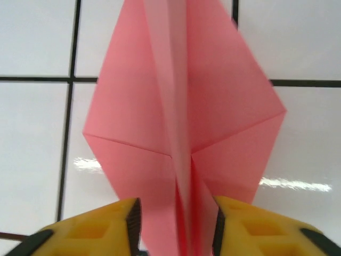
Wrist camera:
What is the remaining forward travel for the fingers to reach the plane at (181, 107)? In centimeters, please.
Around 4.1 centimeters forward.
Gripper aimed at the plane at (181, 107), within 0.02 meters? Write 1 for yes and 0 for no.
0
